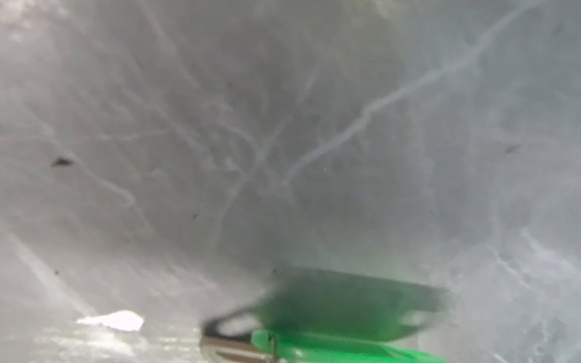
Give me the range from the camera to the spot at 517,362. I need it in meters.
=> ~0.150m
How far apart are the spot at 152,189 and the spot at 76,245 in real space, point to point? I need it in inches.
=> ~0.8in
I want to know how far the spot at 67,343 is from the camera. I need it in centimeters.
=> ~10.7cm
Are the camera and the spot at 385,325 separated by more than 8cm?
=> yep
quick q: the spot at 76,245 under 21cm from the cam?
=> yep
